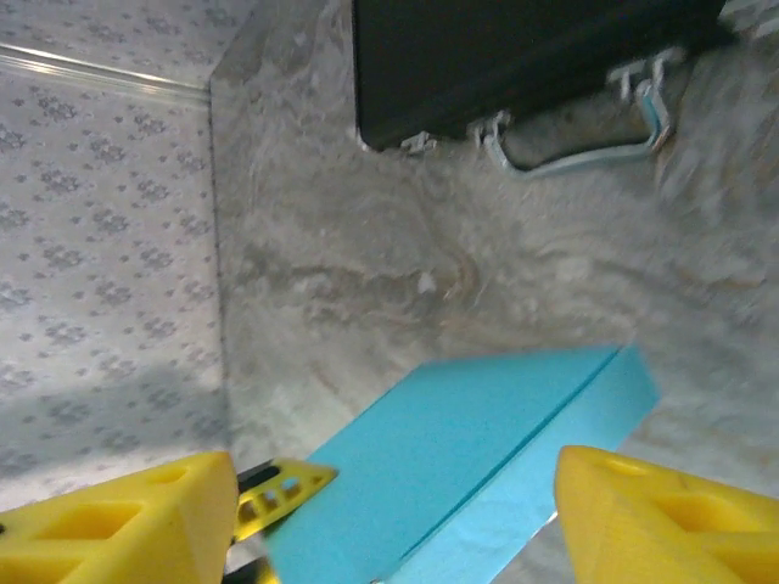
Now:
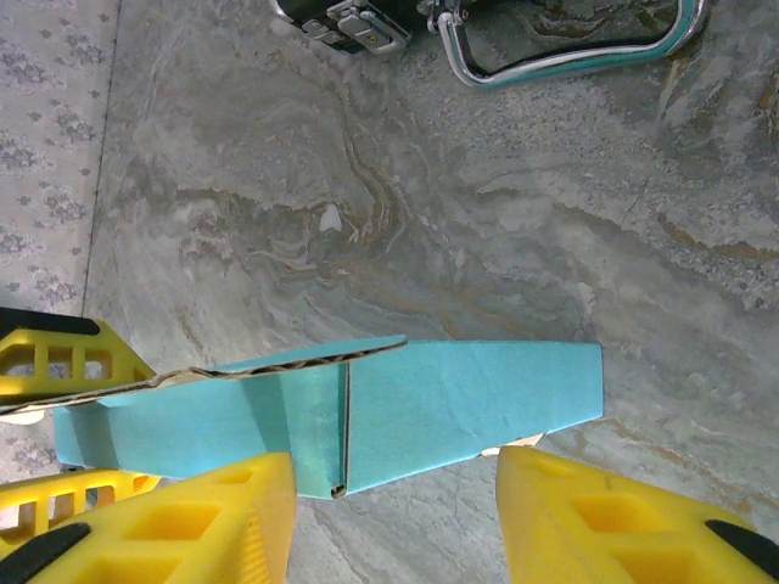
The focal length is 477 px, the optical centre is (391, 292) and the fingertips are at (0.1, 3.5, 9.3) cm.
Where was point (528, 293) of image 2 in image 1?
[588, 326]
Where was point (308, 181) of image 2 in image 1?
[402, 255]
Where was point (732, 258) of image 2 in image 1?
[723, 289]
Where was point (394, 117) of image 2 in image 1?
[462, 202]
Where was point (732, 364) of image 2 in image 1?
[737, 362]
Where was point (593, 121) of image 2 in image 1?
[611, 197]
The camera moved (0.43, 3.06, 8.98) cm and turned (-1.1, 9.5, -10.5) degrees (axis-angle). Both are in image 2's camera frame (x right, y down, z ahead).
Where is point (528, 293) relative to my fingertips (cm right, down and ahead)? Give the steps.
In image 1: (588, 326)
Lens distortion: small
Corrected for the turn = (588, 326) rotated by (1.1, -9.5, 10.5) degrees = (493, 342)
Parallax in y = 342 - 293 = 49 px
Pixels from centre = 342 - 292 = 50 px
Depth = (focal length * move down - pixels from centre * move ahead) / parallax = (477 * 3.06 - 50 * 8.98) / 49 = (1459.62 - 449) / 49 = 1010.62 / 49 = 20.6 cm
Right of the camera = (x - centre x) * depth / focal length = (528 - 391) * 20.6 / 477 = 5.9 cm
Down from the camera = (y - centre y) * depth / focal length = (293 - 292) * 20.6 / 477 = 0.0 cm
Offset = (right, down, depth) - fingertips = (5.9, 0.0, 20.6) - (0.1, 3.5, 9.3) = (5.8, -3.5, 11.3) cm
Between the fingers? no
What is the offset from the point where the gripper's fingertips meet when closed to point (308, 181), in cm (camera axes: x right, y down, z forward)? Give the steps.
In image 1: (402, 255)
Lens distortion: small
Corrected for the turn = (402, 255) rotated by (1.1, -9.5, 10.5) degrees = (330, 241)
Parallax in y = 241 - 181 = 60 px
Pixels from centre = 241 - 292 = -51 px
Depth = (focal length * move down - pixels from centre * move ahead) / parallax = (477 * 3.06 - (-51) * 8.98) / 60 = (1459.62 - (-457.98)) / 60 = 1917.6 / 60 = 32.0 cm
Right of the camera = (x - centre x) * depth / focal length = (308 - 391) * 32.0 / 477 = -5.6 cm
Down from the camera = (y - centre y) * depth / focal length = (181 - 292) * 32.0 / 477 = -7.4 cm
Offset = (right, down, depth) - fingertips = (-5.6, -7.4, 32.0) - (0.1, 3.5, 9.3) = (-5.7, -10.9, 22.7) cm
Between the fingers? no
